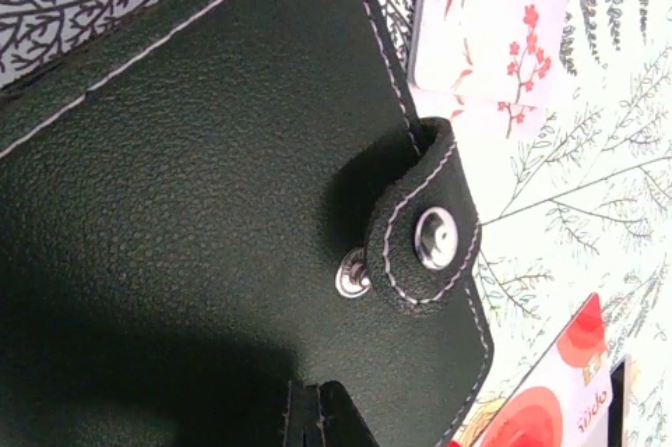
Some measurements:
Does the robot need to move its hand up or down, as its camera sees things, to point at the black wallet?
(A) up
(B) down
(A) up
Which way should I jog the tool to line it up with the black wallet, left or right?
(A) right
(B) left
(B) left
